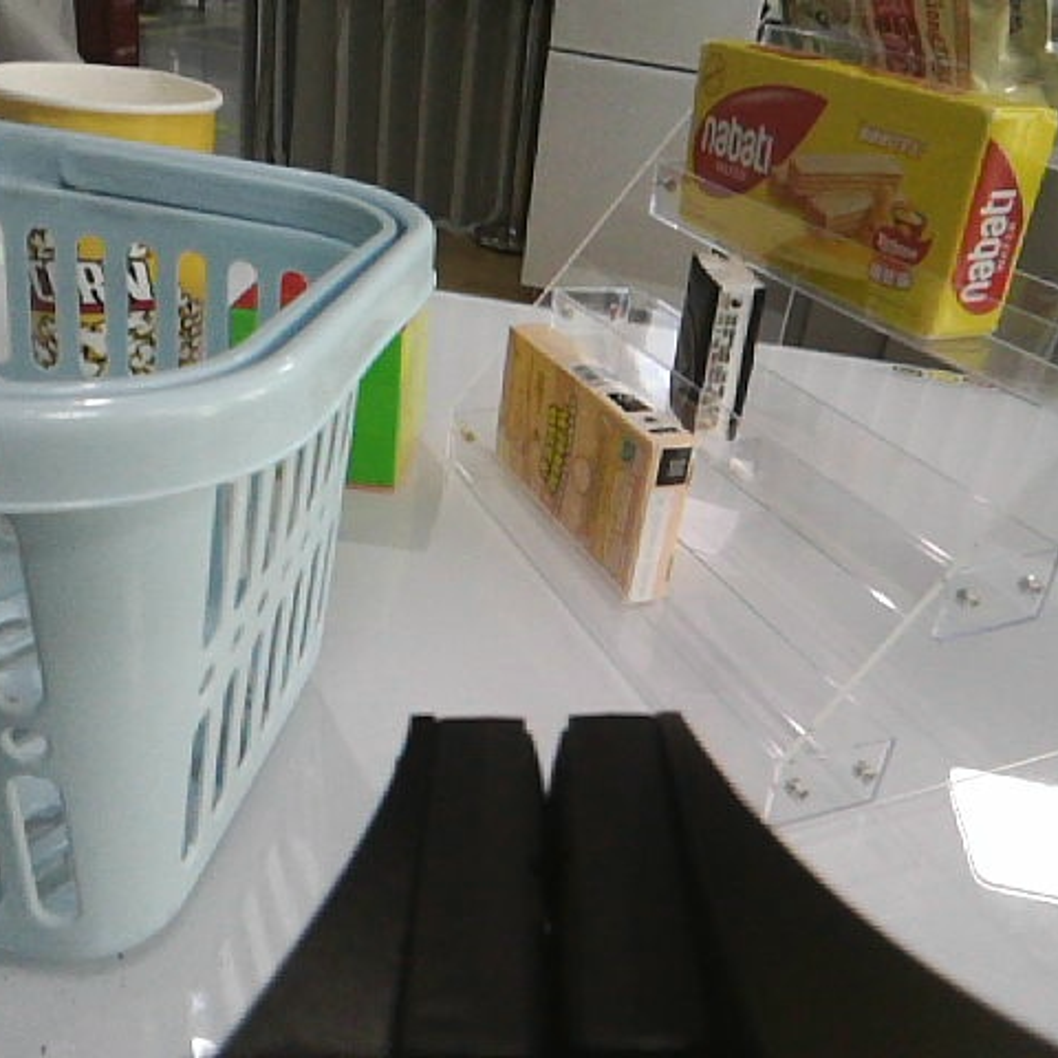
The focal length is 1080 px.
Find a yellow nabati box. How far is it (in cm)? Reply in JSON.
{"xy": [865, 166], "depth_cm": 46.2}
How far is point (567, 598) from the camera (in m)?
0.514
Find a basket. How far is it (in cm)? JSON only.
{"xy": [115, 419], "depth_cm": 20.0}
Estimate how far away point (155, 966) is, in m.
0.314
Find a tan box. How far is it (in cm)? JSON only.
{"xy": [587, 452], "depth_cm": 52.3}
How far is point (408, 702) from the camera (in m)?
0.434
